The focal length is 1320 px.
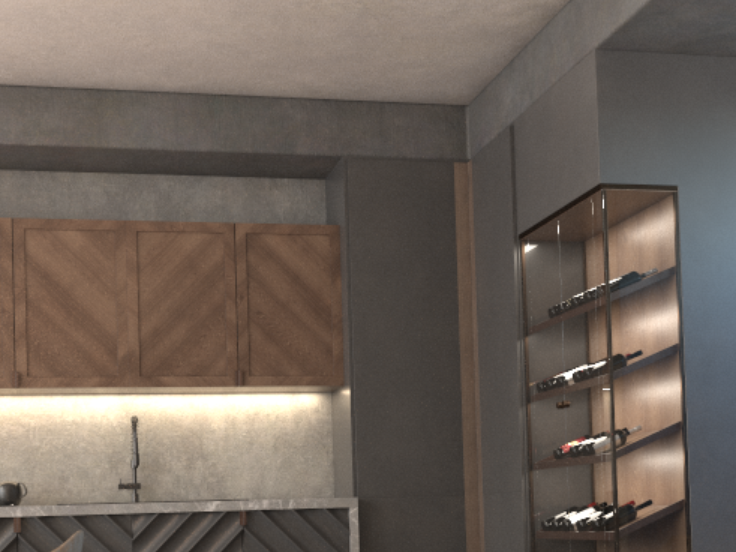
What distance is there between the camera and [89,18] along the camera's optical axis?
19.7 feet

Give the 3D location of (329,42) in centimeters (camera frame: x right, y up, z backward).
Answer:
(-18, 107, -637)

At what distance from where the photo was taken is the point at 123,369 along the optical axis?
6.81 m

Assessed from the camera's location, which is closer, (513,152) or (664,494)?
(664,494)

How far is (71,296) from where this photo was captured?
22.4 ft

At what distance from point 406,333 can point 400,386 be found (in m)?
0.28

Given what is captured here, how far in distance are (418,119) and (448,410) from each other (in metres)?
1.57

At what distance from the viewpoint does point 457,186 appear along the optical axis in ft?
23.7

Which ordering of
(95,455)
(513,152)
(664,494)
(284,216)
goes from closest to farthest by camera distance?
(664,494), (513,152), (95,455), (284,216)

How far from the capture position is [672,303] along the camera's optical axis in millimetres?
5540

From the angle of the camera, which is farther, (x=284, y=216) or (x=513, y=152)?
(x=284, y=216)

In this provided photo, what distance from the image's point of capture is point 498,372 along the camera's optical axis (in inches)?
263

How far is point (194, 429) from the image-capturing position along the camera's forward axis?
7179 millimetres

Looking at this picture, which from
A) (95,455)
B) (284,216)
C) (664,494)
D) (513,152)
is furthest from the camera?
(284,216)

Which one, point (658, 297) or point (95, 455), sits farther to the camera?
point (95, 455)

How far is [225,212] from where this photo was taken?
24.4ft

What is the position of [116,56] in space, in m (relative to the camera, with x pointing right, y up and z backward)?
(-1.19, 1.02, -6.46)

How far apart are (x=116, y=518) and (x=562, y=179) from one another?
269 cm

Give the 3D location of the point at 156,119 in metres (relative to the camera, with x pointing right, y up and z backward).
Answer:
(-1.08, 0.79, -6.95)

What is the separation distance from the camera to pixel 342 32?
624 cm

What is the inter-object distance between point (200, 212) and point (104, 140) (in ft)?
2.48

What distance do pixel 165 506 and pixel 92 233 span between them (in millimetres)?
1473

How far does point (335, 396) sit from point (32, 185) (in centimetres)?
198
